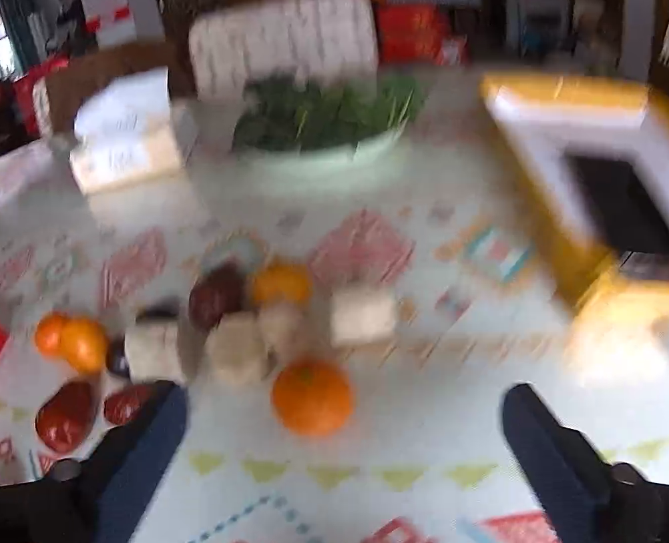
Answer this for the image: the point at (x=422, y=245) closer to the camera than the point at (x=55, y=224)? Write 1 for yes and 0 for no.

1

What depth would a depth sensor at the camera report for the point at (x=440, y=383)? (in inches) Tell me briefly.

The depth is 7.6 inches.

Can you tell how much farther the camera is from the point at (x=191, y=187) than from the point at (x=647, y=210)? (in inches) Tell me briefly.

5.5 inches farther.

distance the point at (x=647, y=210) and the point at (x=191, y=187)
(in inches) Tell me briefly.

Somewhere around 16.0 inches.

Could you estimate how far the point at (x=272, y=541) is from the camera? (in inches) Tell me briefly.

That's 5.7 inches.

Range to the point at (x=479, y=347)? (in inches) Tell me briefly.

It's 8.0 inches away.

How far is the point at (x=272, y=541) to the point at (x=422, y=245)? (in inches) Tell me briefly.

Approximately 7.9 inches.

